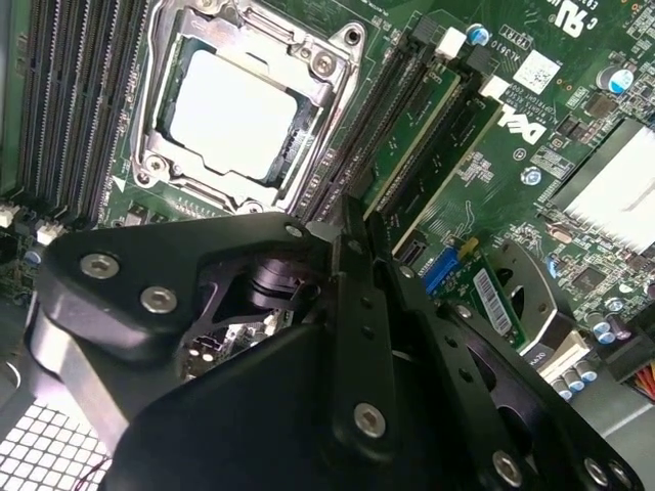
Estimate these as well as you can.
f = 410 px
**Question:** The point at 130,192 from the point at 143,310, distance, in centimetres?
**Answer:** Approx. 14.0 centimetres.

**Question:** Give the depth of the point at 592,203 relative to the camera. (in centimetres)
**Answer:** Approx. 16.2 centimetres.

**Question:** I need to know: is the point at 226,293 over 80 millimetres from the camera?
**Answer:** Yes.

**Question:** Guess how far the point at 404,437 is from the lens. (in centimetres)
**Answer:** Approx. 7.0 centimetres.

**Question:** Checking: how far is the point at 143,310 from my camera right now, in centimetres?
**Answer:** Approx. 6.8 centimetres.

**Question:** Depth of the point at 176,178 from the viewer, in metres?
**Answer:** Approx. 0.178 metres.

